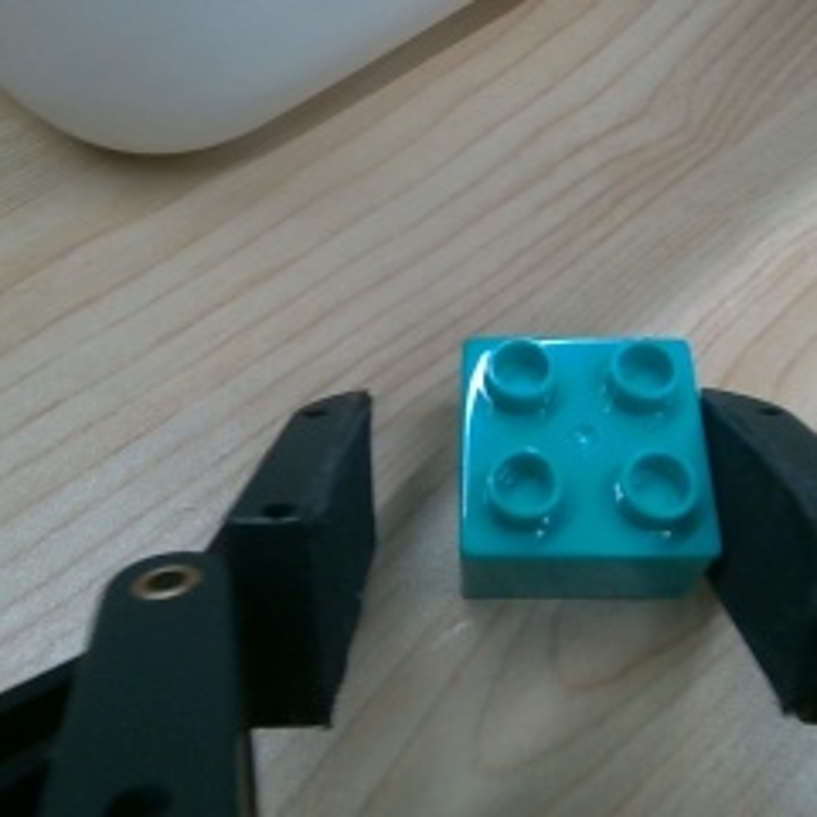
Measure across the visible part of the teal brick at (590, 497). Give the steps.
True span ≈ 3.5 cm
Edges: (590, 338), (590, 597)
Span in pixels = 597 - 338 = 259 px
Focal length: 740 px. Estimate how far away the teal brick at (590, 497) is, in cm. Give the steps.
Distance from the camera = focal length · true span / span in pixels = 740 · 3.5 / 259 = 10.0 cm
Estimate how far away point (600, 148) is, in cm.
14.7
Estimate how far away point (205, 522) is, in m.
0.11
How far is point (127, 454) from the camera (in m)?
0.12
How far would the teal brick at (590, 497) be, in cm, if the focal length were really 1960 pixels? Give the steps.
Distance from the camera = focal length · true span / span in pixels = 1960 · 3.5 / 259 = 26.5 cm
